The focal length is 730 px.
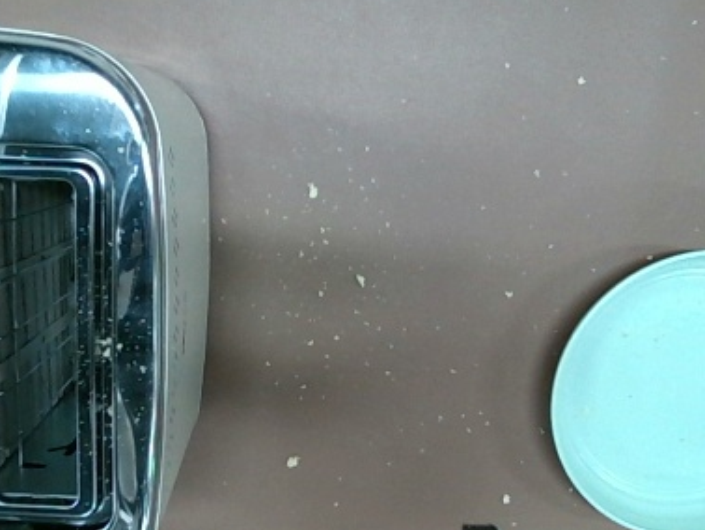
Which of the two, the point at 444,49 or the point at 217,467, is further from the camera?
the point at 217,467

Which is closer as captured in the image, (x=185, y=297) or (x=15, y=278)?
(x=15, y=278)

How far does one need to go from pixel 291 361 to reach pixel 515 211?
6.92 inches

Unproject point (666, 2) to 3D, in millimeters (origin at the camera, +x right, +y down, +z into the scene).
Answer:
(193, -162, 461)

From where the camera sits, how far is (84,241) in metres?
0.276

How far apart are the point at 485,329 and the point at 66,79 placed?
319 millimetres

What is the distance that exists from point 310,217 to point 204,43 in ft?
0.415

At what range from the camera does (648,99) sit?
1.546 ft

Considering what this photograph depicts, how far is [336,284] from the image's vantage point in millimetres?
475

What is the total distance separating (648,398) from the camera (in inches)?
19.82

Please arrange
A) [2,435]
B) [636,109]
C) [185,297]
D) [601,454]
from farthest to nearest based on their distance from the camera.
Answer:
1. [601,454]
2. [636,109]
3. [185,297]
4. [2,435]

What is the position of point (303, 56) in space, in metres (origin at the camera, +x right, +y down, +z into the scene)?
(-0.031, -0.129, 0.448)

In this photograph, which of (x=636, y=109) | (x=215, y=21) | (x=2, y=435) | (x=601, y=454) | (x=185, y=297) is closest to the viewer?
(x=2, y=435)

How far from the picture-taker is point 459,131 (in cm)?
46.5

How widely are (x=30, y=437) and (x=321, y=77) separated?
0.268m

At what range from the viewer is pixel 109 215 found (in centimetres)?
27.5

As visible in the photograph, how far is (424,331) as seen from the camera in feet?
1.596

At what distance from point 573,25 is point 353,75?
14.0cm

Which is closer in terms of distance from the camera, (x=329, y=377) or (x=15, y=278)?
(x=15, y=278)

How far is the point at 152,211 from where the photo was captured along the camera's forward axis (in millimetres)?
278

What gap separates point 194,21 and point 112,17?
5.0 cm

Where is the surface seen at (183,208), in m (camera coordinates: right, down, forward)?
(-0.081, -0.027, 0.340)

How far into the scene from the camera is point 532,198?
0.477 meters
